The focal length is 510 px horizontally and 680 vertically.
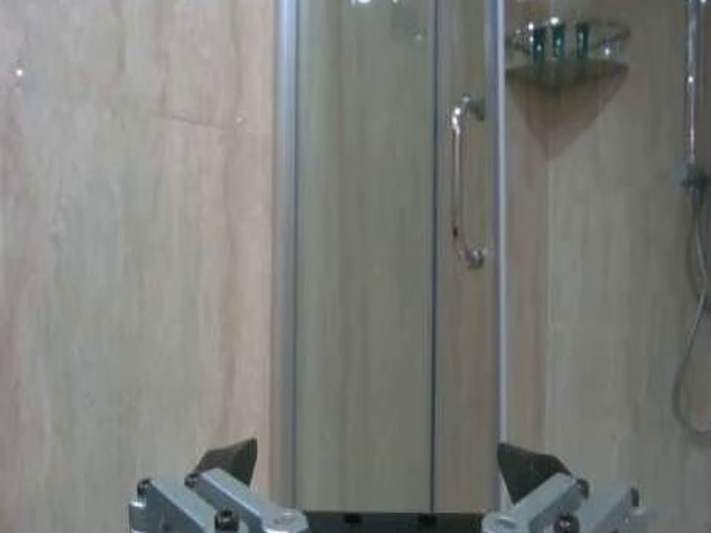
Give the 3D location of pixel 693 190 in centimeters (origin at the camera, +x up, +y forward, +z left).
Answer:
(12.3, 112.2, -73.7)

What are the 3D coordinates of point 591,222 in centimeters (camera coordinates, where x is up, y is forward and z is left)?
(8.3, 130.1, -59.8)

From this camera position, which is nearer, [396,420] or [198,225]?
[396,420]

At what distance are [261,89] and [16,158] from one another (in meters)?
0.376

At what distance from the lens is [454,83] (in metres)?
0.626

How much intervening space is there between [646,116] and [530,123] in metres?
0.267

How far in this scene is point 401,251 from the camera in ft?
2.249

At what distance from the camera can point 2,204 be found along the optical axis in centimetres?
67.6

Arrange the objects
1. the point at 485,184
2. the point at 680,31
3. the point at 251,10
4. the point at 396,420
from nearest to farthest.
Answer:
1. the point at 485,184
2. the point at 396,420
3. the point at 251,10
4. the point at 680,31

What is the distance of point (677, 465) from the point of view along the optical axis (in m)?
1.118

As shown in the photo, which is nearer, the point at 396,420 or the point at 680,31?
the point at 396,420

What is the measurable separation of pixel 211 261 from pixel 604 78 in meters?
1.040

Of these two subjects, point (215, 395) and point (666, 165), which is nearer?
point (215, 395)

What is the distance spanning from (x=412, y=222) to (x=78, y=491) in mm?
547

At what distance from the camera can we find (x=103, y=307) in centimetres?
73.9

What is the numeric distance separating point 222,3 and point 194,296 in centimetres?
36.7

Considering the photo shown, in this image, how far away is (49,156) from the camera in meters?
0.708

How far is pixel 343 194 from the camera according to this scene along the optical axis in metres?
0.797

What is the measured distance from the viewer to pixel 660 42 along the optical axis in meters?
1.199

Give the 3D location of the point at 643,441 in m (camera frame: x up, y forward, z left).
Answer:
(-0.305, 1.173, -0.666)

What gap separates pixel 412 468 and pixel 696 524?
0.817 m

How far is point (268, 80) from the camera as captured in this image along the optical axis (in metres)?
0.899

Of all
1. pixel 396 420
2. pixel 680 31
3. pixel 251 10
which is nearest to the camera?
pixel 396 420
